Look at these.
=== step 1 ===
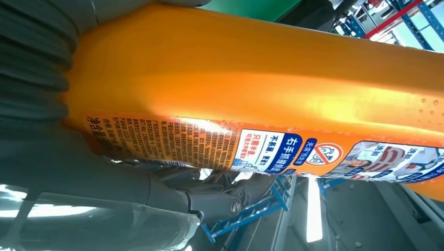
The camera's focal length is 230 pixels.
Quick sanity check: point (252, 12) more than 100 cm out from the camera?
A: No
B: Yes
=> A
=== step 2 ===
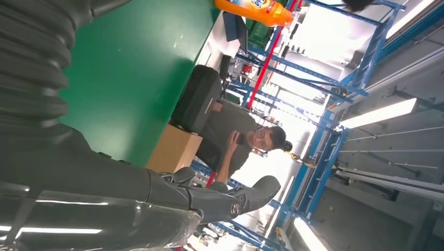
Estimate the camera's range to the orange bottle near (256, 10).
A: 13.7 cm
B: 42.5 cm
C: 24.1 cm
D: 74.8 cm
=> D
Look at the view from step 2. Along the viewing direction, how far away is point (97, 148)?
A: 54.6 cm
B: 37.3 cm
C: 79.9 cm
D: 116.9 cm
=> A
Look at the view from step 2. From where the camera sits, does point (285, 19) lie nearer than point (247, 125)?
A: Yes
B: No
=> A
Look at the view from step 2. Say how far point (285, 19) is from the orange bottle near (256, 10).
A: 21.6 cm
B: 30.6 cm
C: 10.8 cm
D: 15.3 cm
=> C
